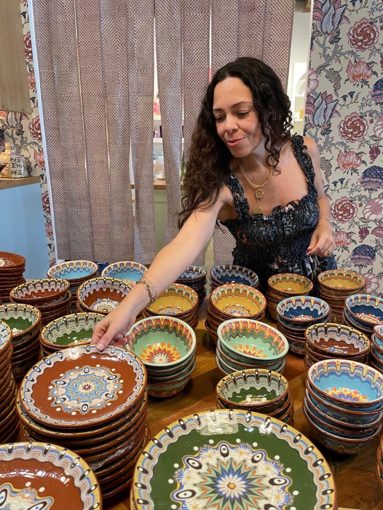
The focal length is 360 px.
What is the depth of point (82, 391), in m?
0.810
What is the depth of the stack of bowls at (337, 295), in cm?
140.7
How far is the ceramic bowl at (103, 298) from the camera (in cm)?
134.4
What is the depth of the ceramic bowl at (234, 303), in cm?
133.8
